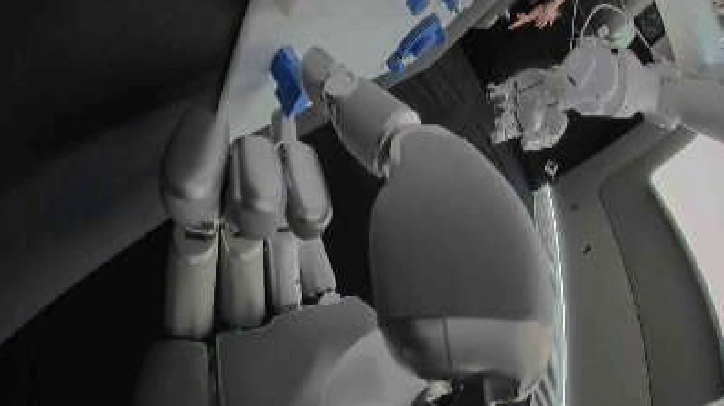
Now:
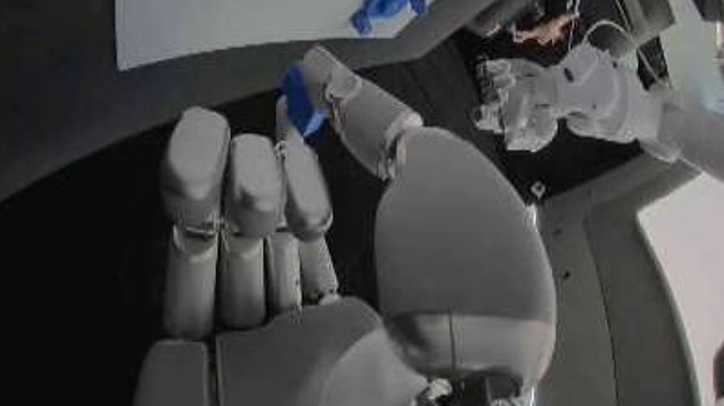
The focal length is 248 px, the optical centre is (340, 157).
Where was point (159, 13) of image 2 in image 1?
[252, 103]
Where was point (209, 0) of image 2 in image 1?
hidden
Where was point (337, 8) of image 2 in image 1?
[378, 58]
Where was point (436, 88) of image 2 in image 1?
[443, 87]
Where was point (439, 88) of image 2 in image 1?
[446, 86]
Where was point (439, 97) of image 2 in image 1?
[447, 95]
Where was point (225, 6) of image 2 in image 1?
hidden
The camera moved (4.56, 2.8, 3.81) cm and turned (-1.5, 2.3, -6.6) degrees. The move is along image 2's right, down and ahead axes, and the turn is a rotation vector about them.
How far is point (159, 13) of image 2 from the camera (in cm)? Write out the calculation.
Match in image 1: (252, 103)
Lens distortion: too large to triangulate
Depth by eye: about 11.2 cm
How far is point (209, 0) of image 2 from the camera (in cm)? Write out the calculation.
Match in image 1: hidden, so can't triangulate
Depth by eye: about 13.0 cm
